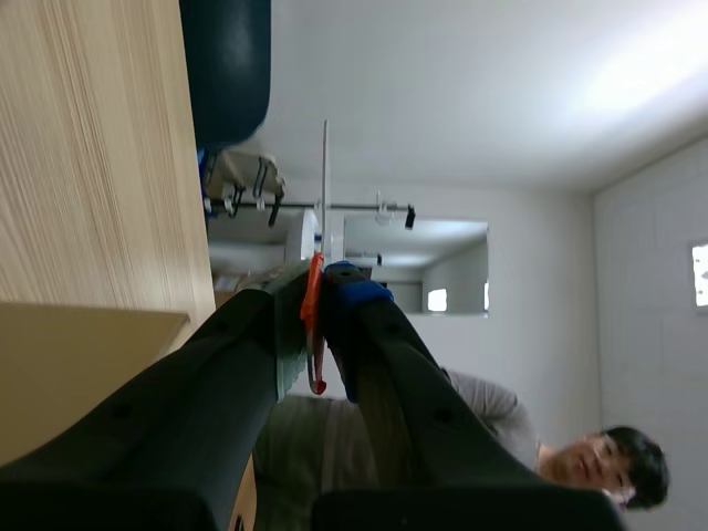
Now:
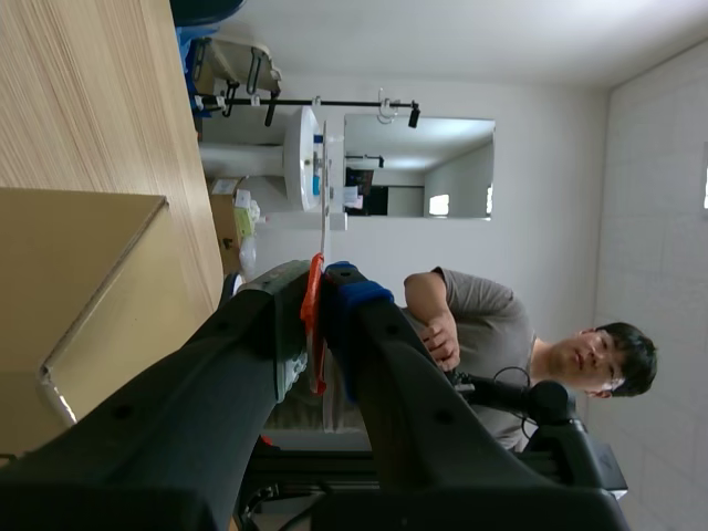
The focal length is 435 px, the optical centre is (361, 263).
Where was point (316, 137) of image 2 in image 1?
[317, 237]
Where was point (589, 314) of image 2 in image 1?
[595, 414]
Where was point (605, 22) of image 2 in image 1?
[581, 137]
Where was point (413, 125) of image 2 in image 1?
[409, 226]
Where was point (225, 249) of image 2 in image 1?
hidden
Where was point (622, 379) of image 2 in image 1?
[632, 489]
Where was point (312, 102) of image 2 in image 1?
[314, 205]
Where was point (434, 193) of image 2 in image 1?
[432, 287]
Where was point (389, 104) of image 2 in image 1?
[387, 207]
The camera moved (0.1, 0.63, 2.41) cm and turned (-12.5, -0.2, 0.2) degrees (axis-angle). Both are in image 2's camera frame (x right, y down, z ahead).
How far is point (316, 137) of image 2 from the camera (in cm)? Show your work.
Same point in image 1: (317, 237)
Lens distortion: small
Corrected for the turn = (317, 237) rotated by (12.5, 0.2, -0.2) degrees = (317, 139)
Parallax in y = 139 - 137 = 2 px, too small to triangulate
Depth by eye ≈ 231.0 cm
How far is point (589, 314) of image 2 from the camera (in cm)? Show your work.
Same point in image 1: (595, 414)
Lens distortion: small
Corrected for the turn = (595, 414) rotated by (12.5, 0.2, -0.2) degrees = (586, 313)
Parallax in x = 586 - 589 = -3 px, too small to triangulate
Depth by eye ≈ 250.6 cm
